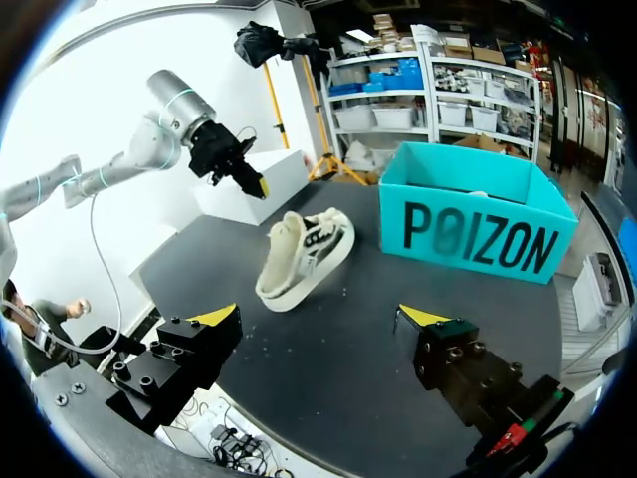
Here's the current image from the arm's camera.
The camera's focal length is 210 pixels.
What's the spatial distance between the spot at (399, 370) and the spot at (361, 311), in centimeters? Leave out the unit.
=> 12.1
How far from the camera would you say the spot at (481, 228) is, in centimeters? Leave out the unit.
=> 26.8
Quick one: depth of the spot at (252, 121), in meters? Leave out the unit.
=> 1.852
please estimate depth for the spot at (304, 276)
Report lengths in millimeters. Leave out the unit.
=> 369
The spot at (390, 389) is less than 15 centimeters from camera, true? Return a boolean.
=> False
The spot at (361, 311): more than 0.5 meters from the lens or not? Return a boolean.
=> False
